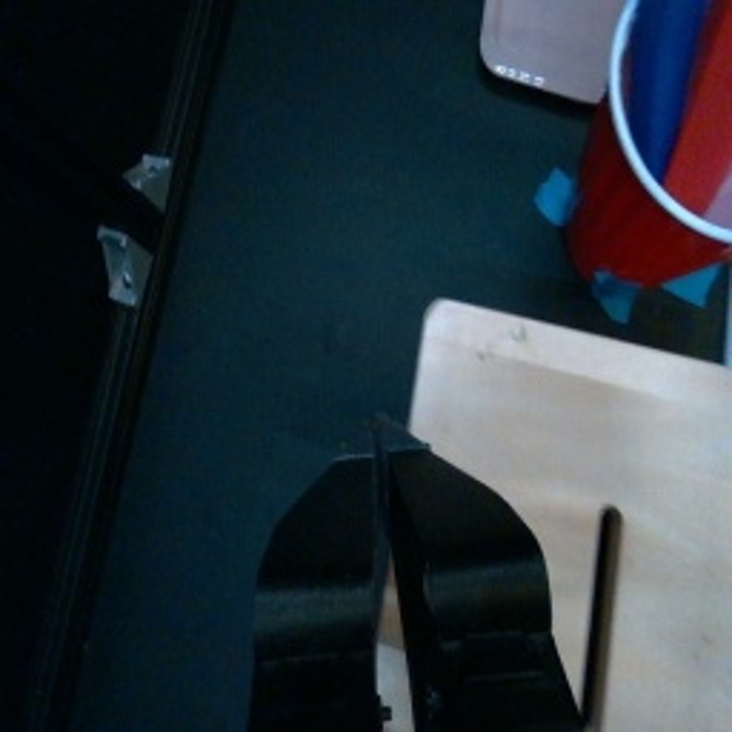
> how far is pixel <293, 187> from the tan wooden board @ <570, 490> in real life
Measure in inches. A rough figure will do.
Approximately 9 in
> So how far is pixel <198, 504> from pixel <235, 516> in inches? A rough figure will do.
Approximately 1 in
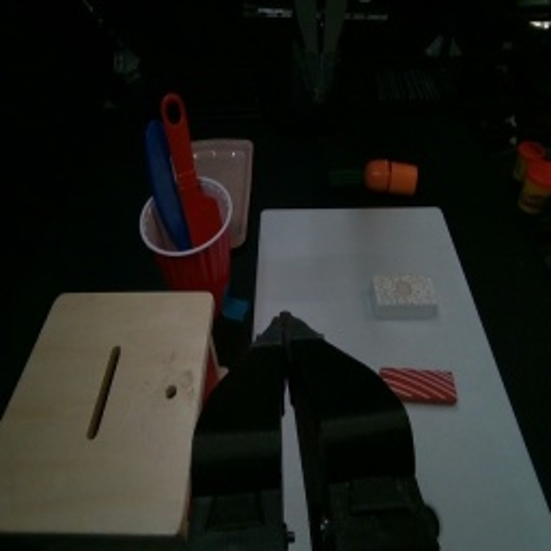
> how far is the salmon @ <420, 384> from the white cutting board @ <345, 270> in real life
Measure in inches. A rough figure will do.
Approximately 6 in
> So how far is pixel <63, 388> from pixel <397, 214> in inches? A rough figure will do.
Approximately 18 in
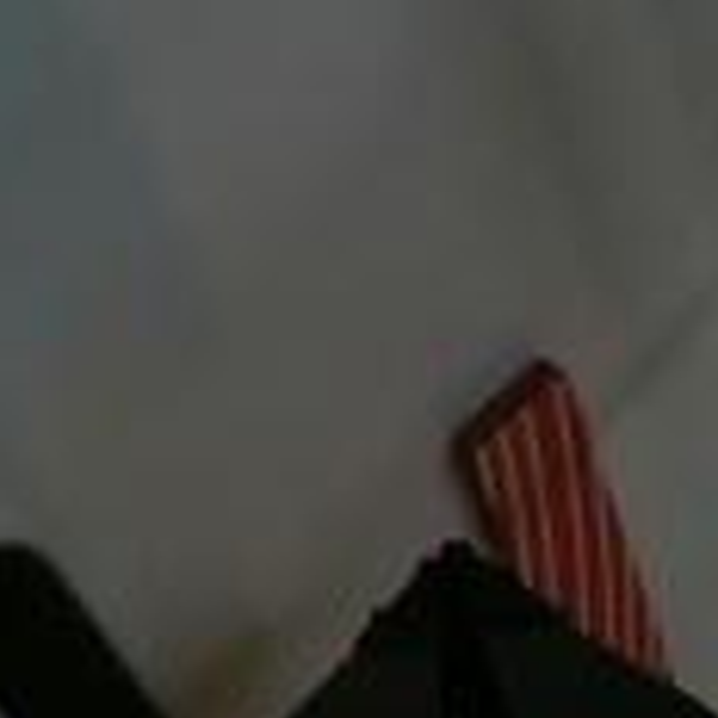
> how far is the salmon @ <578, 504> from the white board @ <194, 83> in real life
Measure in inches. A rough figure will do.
Approximately 4 in
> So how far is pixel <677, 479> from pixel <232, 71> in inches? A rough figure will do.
Approximately 5 in
